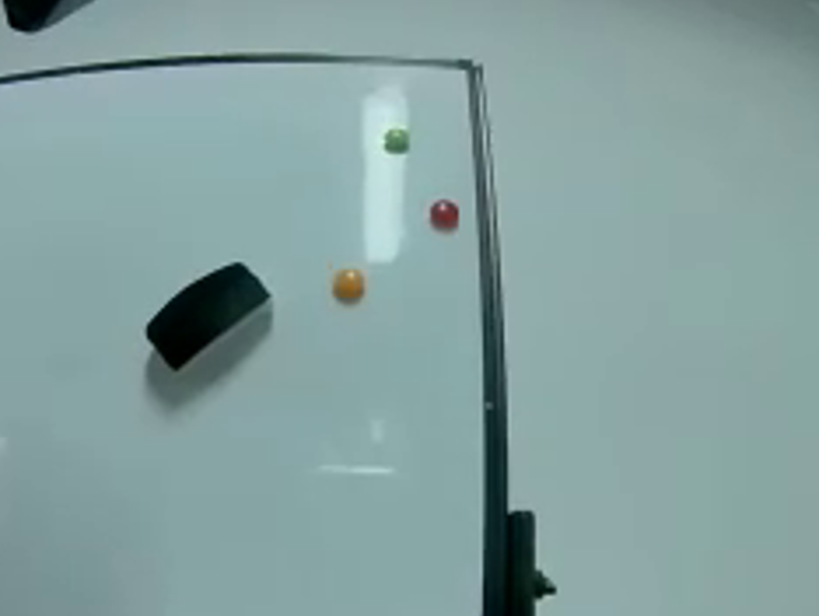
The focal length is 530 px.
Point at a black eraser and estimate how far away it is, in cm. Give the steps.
Position in the image: (211, 316)
Edge pixels: (155, 349), (254, 276)
Span in pixels = √((254 - 155)² + (349 - 276)²) = 123 px
Actual span ≈ 10.3 cm
Distance = focal length · actual span / span in pixels = 530 · 10.3 / 123 = 44.4 cm
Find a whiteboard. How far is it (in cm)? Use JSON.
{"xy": [22, 470], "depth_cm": 42.3}
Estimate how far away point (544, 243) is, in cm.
89.8
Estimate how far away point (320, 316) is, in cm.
47.1
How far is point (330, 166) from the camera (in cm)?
53.9
